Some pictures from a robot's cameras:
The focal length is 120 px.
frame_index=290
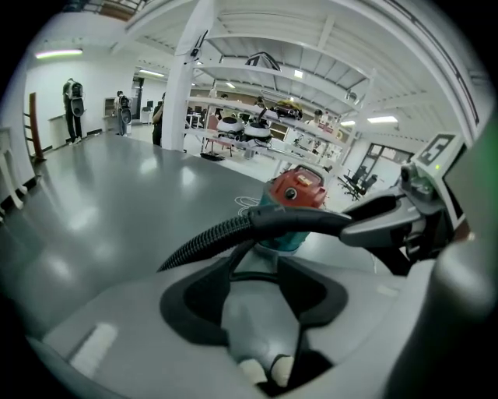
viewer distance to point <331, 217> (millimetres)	137
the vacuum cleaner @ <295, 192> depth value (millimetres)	398
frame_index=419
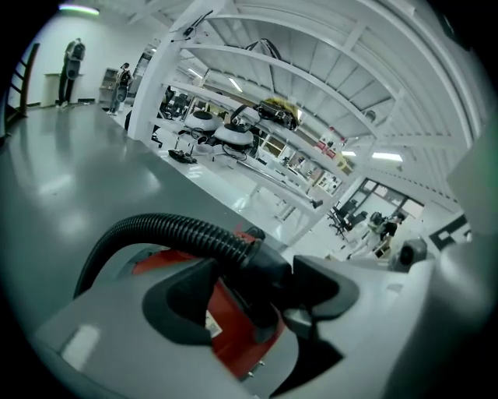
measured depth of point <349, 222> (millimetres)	3037
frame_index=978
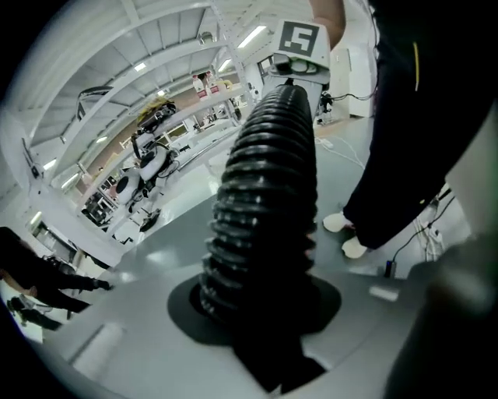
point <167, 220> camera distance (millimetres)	1161
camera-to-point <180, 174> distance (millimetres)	839
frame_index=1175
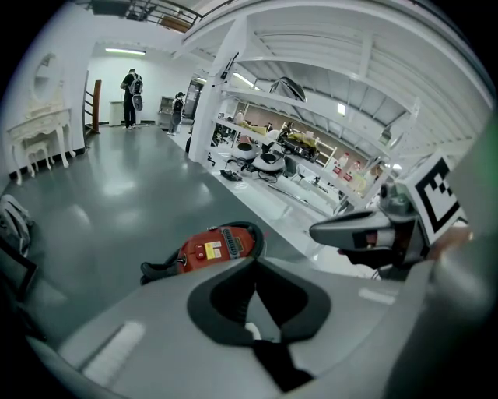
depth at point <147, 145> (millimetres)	1617
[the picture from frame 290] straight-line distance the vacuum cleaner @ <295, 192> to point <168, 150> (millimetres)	1737
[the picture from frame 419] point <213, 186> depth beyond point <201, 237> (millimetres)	1162
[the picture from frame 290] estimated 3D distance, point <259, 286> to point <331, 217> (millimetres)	491
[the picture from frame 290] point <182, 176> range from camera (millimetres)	961
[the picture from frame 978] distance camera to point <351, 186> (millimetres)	709
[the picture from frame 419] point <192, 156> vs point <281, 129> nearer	point <281, 129>
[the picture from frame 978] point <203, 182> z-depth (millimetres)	1514
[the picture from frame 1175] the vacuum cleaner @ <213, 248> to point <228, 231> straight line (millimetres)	80
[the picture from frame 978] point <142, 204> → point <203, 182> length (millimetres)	831
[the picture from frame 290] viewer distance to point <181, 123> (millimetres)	1256
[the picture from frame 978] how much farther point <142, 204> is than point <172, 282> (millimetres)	191
